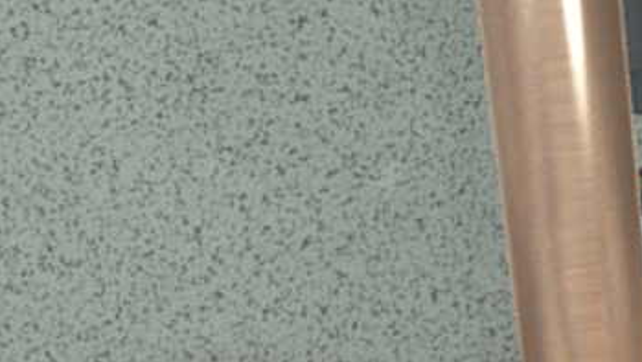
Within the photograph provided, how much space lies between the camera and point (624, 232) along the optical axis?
93.0cm

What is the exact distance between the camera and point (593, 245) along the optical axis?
92.3 cm

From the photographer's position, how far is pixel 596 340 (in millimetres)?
943

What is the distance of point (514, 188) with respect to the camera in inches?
36.65
